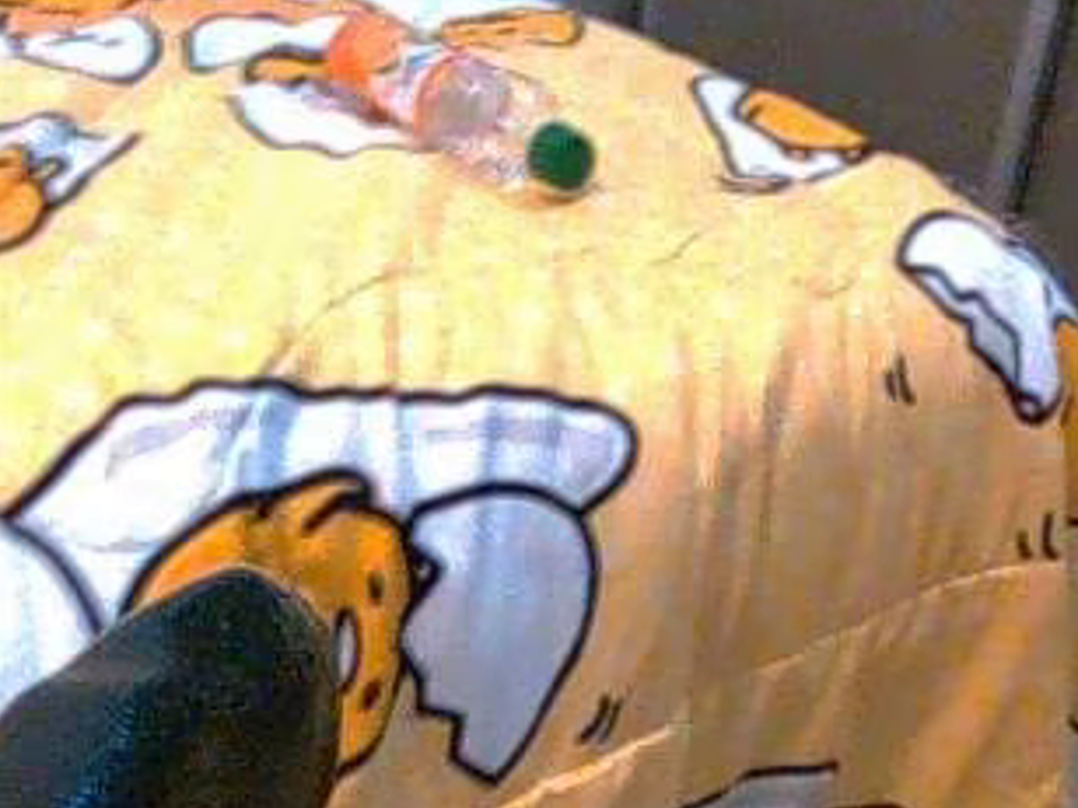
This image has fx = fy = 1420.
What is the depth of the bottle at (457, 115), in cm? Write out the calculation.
True size ~ 5.0 cm
Endpoints: (442, 147), (486, 59)
Size in the image = sqrt((486 - 442)**2 + (147 - 59)**2) = 98 px
Distance = focal length * true size / size in the image = 1420 * 5.0 / 98 = 72.4 cm
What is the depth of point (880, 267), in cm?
68.4
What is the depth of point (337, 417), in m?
0.511
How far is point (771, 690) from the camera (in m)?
0.652
